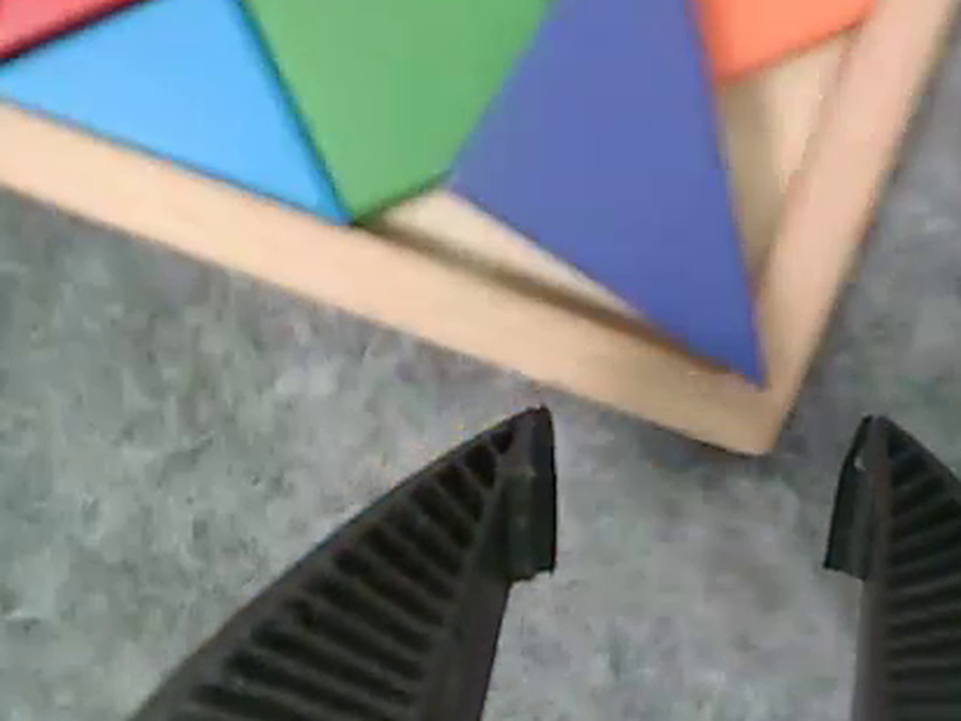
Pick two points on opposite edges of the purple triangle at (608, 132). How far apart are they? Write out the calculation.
Physical size ≈ 3.3 cm
Edge pixels: (456, 160), (717, 113)
Size in pixels = √((717 - 456)² + (160 - 113)²) = 265 px
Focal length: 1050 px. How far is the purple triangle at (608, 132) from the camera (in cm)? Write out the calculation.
Depth = focal length × physical size / size in pixels = 1050 × 3.3 / 265 = 13.1 cm
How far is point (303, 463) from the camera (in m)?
0.152
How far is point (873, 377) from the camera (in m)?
0.155
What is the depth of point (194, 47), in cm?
13.5
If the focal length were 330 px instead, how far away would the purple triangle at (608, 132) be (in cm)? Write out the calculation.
Depth = focal length × physical size / size in pixels = 330 × 3.3 / 265 = 4.1 cm
